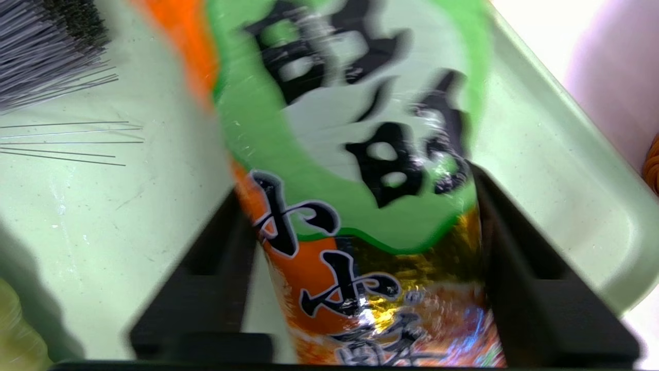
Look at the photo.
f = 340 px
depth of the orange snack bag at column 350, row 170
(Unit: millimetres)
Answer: 72mm
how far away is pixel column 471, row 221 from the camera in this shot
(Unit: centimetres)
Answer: 8.2cm
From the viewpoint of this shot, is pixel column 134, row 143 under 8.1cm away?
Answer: no
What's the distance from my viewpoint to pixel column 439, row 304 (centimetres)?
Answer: 8.3cm
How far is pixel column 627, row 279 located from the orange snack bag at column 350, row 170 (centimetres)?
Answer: 17.5cm
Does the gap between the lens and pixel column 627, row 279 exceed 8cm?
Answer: yes
